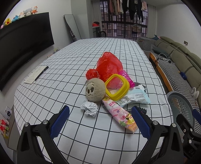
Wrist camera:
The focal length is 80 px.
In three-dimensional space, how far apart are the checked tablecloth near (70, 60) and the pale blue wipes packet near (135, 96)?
428 mm
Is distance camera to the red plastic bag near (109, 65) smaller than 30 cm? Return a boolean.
true
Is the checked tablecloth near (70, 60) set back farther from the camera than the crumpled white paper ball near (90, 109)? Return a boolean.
true
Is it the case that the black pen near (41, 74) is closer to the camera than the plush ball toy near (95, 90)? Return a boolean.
false
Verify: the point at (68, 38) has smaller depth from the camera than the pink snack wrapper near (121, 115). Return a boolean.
false
